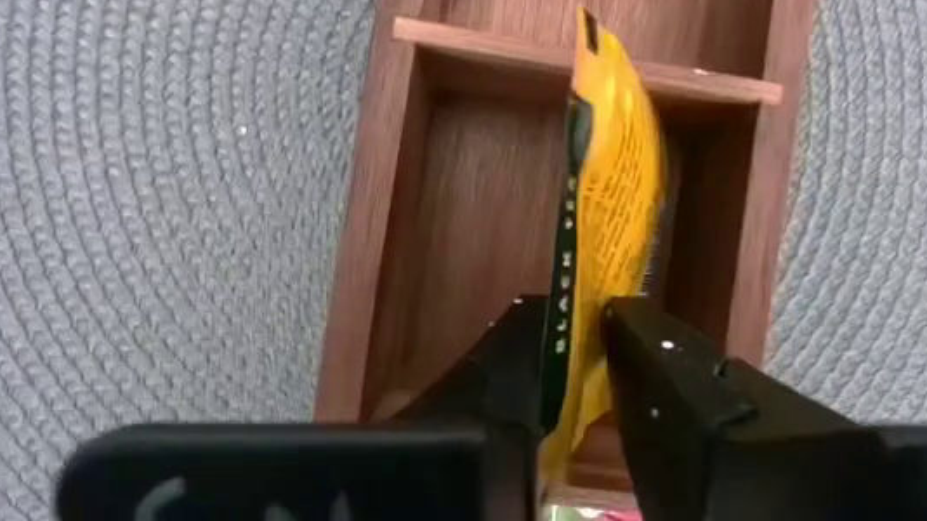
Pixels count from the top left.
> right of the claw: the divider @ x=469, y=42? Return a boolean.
False
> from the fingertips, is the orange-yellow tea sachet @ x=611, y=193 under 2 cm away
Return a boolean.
False
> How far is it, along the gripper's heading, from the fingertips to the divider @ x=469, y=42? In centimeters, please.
1.7 cm forward.
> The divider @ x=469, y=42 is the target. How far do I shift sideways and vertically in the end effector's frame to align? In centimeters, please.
2.1 cm left / 4.8 cm up.
